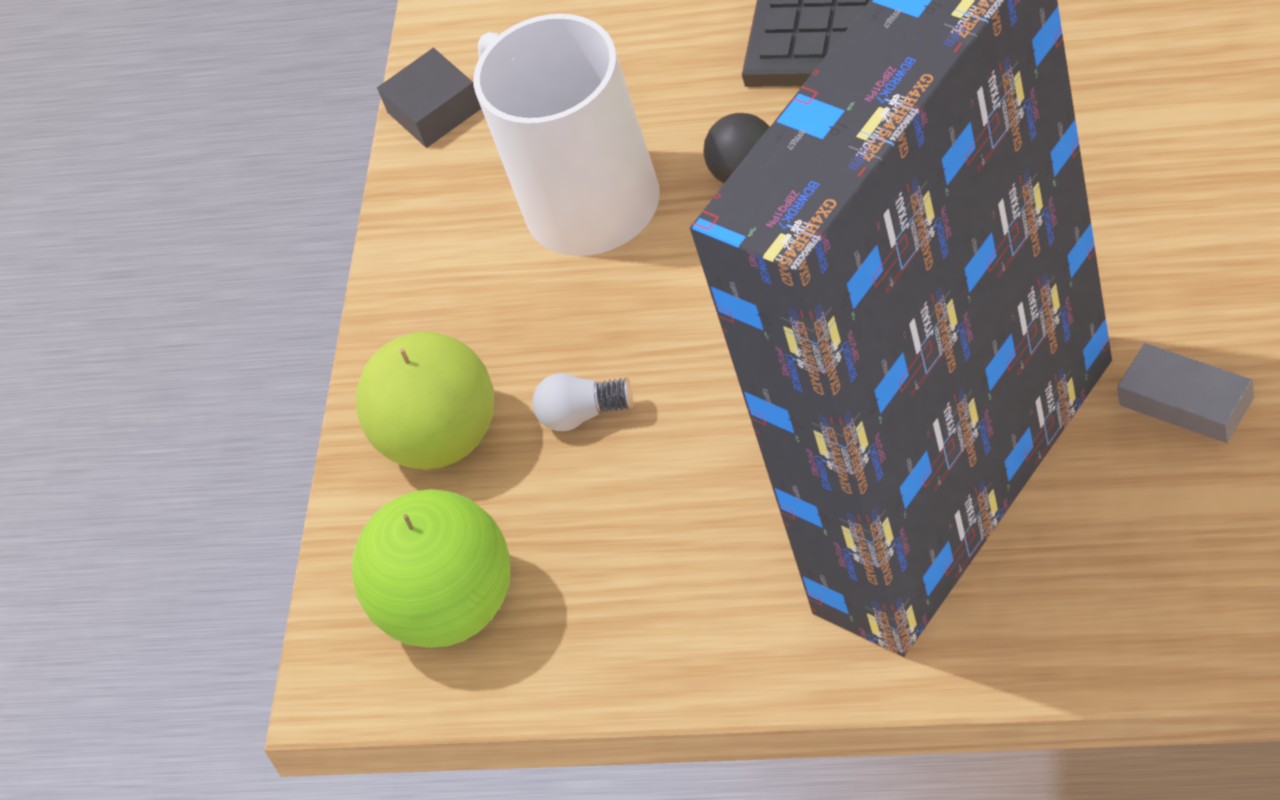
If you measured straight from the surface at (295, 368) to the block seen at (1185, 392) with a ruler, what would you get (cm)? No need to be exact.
About 129 cm

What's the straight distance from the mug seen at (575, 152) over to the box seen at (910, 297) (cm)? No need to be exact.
About 31 cm

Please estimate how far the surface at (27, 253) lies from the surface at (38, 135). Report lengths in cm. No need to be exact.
About 15 cm

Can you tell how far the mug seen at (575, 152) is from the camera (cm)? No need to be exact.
About 152 cm

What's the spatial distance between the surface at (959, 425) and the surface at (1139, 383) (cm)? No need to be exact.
About 13 cm

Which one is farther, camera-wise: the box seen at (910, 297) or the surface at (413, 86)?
The surface at (413, 86)

